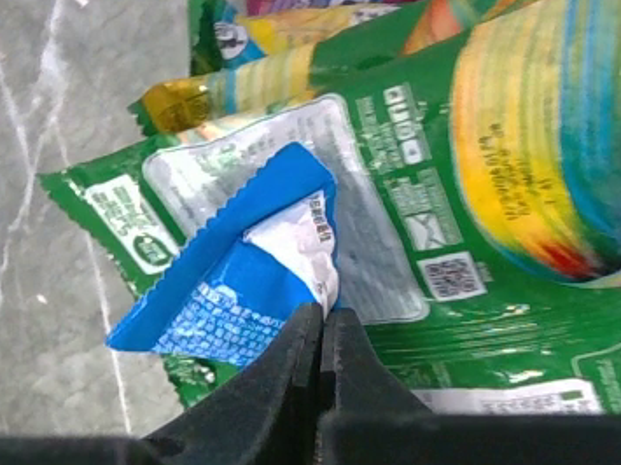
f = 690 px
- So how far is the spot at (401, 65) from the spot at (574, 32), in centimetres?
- 3.6 centimetres
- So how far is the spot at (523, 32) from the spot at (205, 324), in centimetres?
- 9.7 centimetres
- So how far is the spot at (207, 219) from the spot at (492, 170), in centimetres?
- 7.0 centimetres
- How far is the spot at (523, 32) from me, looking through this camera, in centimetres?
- 13.6 centimetres
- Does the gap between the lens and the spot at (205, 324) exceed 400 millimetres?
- nope
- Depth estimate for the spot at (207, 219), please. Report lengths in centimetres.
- 16.9 centimetres
